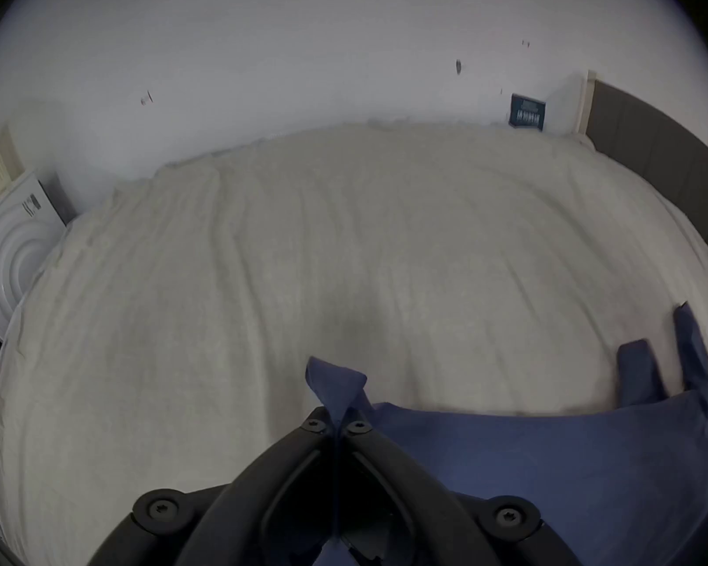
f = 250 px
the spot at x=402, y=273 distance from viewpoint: 20 cm
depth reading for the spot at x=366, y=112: 66 cm
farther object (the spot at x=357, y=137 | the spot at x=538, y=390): The spot at x=357, y=137
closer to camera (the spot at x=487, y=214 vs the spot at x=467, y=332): The spot at x=467, y=332
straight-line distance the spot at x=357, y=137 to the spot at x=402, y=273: 41 cm
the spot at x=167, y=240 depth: 27 cm
